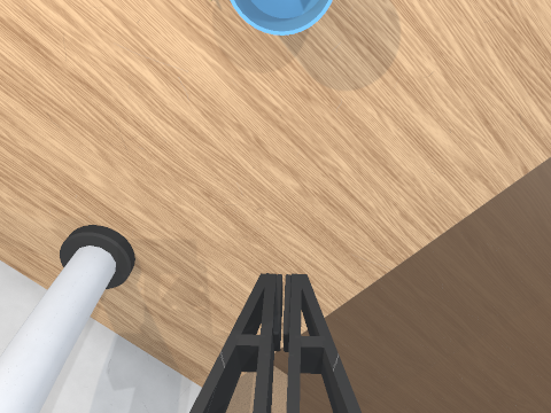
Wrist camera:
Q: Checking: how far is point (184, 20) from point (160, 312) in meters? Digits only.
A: 0.394
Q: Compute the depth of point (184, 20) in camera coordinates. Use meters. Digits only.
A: 0.448
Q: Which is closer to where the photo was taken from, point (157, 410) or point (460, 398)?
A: point (157, 410)
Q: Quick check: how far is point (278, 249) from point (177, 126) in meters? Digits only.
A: 0.198
